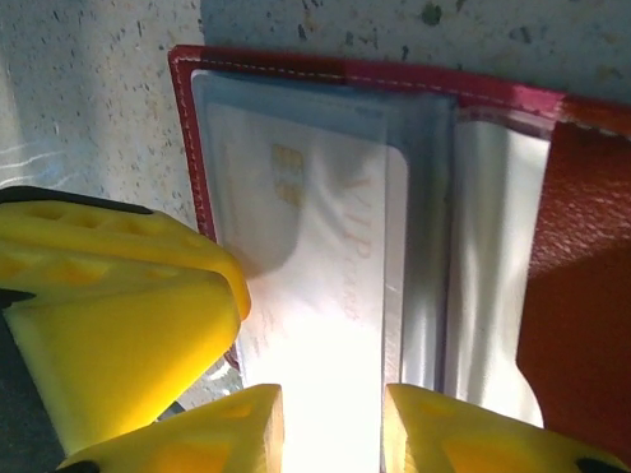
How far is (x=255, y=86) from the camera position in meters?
0.094

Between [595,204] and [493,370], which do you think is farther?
[493,370]

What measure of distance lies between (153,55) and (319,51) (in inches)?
2.83

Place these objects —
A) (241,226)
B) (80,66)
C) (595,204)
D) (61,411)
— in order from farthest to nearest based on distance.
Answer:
(80,66) > (241,226) > (61,411) > (595,204)

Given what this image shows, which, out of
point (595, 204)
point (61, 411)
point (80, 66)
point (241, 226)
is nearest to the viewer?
point (595, 204)

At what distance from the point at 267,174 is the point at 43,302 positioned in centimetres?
4.6

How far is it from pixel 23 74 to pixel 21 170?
11.6cm

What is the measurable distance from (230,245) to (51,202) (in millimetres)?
48

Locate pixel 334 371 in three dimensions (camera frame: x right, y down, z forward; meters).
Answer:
(0.004, 0.029, 0.109)

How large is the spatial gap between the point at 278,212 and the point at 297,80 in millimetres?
26

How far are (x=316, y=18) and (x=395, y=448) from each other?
0.254 ft

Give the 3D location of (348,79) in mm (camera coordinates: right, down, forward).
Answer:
(6, -28, 90)

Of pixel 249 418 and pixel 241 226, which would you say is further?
pixel 241 226

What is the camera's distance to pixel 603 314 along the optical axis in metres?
0.067

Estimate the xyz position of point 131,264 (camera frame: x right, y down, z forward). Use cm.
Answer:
(-3.6, 0.6, 9.9)

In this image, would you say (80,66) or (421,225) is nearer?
(421,225)

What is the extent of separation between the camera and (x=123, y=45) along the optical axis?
6.27 inches

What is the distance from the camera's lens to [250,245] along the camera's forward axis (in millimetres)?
115

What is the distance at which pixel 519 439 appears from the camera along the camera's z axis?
6.8cm

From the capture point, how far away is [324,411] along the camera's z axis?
120 mm

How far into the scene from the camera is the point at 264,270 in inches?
4.54

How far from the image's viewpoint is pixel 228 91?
0.100 m

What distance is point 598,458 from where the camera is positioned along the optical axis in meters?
0.063
